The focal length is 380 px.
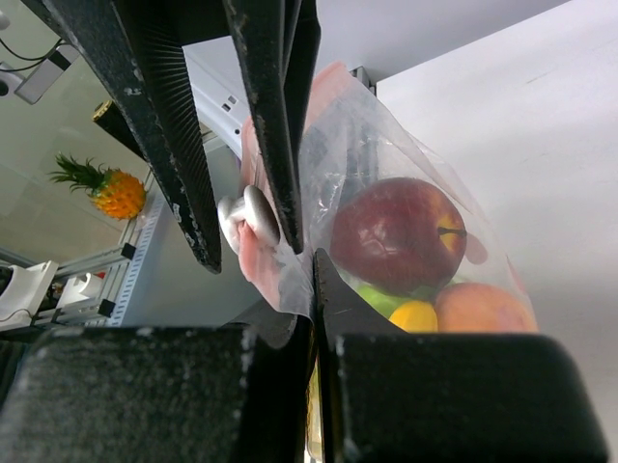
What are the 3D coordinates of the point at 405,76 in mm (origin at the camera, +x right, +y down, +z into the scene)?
(150, -259, 616)

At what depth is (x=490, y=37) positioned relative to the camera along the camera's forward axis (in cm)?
55.8

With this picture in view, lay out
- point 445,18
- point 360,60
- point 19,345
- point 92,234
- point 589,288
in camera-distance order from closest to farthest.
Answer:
point 589,288 < point 445,18 < point 360,60 < point 19,345 < point 92,234

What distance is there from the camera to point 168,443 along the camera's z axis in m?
0.03

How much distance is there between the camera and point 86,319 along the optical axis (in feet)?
2.36

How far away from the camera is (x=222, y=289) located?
22.74 inches

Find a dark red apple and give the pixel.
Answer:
[396,236]

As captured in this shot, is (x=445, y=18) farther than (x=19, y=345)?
No

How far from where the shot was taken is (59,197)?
65.81 inches

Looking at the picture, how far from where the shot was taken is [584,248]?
1.145ft

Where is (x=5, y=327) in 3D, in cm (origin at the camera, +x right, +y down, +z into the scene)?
(-66.6, 20.2, 80.7)

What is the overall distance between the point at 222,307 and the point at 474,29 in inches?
23.20

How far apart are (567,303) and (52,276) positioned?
987mm

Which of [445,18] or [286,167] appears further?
[445,18]

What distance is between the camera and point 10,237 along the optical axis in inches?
61.83

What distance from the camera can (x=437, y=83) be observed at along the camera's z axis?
56.5 centimetres

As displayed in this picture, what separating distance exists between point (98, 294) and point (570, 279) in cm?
80.7

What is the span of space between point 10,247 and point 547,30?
1963 millimetres
